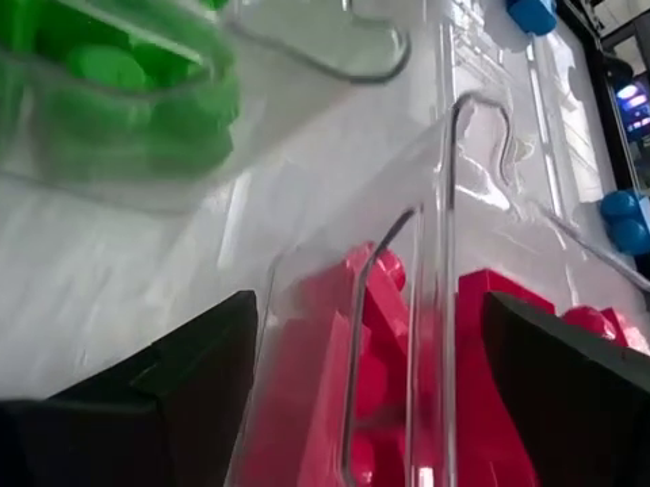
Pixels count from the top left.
> How much distance separates the camera from the spot at pixel [218, 279]?
[A] 0.182 metres
[B] 0.086 metres
A
> distance from camera to the spot at pixel [50, 245]?
[A] 0.148 metres
[B] 0.097 metres
A
> Which of the two, the spot at pixel [171, 144] or the spot at pixel [398, 303], is further from the camera?
[A] the spot at pixel [398, 303]
[B] the spot at pixel [171, 144]
A
> How far from the camera would you say the spot at pixel [419, 112] is?
[A] 0.610 metres
[B] 0.320 metres
B
> Report the depth value at the spot at pixel [305, 77].
[A] 0.555 metres
[B] 0.256 metres
[C] 0.118 metres
B
> For this image, is the spot at pixel [554, 50] less than 0.4 metres away from the camera?
[A] No
[B] Yes
A
> Using depth, how far is the spot at pixel [305, 77] from the spot at pixel [398, 303]?
[A] 0.094 metres
[B] 0.149 metres
B
